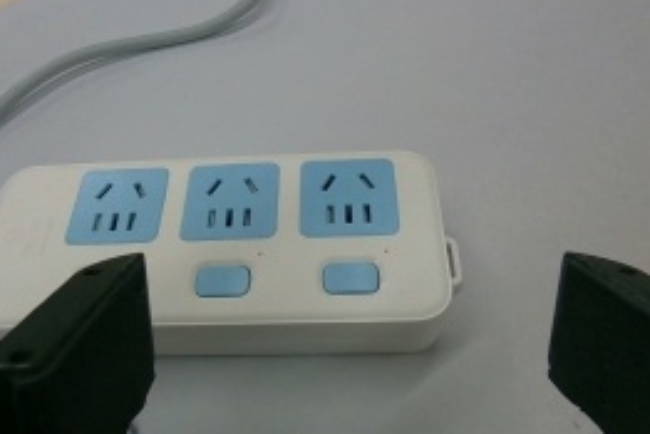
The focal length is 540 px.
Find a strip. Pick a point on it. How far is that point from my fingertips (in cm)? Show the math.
Where the fingertips would meet: pixel (359, 276), depth: about 11.2 cm
Strip: pixel (207, 251), depth: about 18.3 cm
Ahead = object depth - fingertip depth = 18.3 - 11.2 = 7.1 cm
Right of the fingertips: about -4.5 cm
Down from the fingertips: about -0.4 cm
Straight-line distance = sqrt(ahead^2 + right^2 + down^2) = sqrt(7.1^2 + (-4.5)^2 + (-0.4)^2) = 8.4 cm
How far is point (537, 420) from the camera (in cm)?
17.5
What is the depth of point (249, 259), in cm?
18.1
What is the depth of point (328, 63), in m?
0.279
